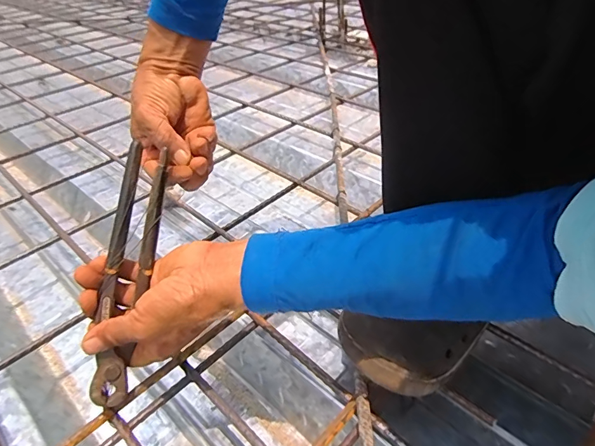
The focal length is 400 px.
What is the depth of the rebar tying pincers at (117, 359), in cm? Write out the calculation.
Edge pixels: (163, 150), (109, 410)
Physical size ≈ 22.6 cm
Size in pixels = sqrt((163 - 109)^2 + (410 - 150)^2) = 266 px
Depth = focal length * physical size / size in pixels = 400 * 22.6 / 266 = 34.0 cm
